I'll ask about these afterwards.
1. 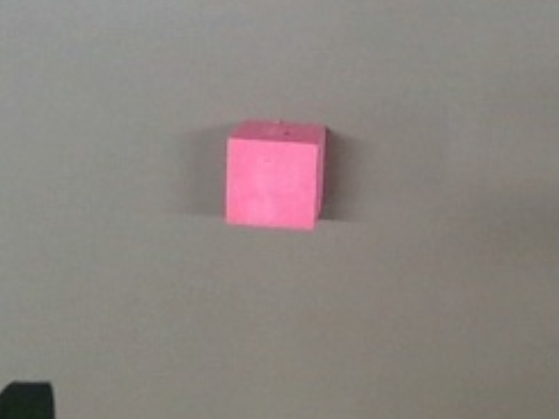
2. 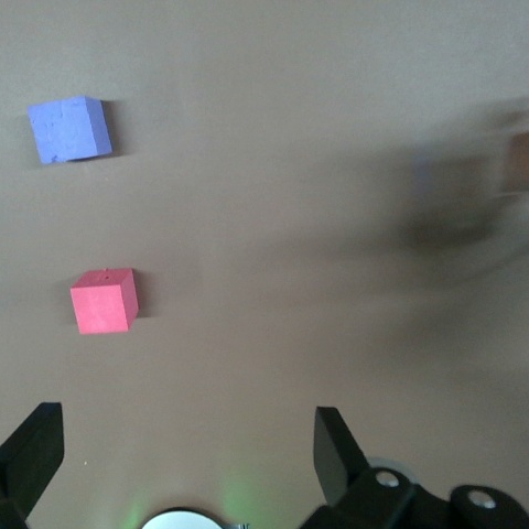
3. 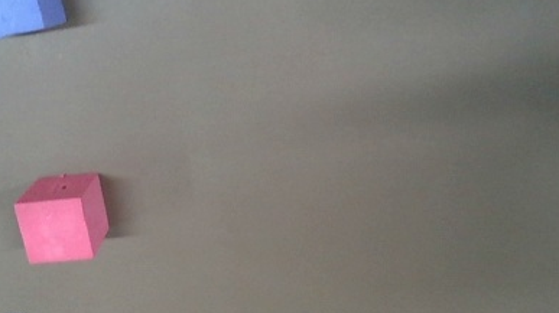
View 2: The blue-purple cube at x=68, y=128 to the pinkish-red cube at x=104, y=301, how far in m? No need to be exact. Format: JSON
{"estimate_m": 0.19}
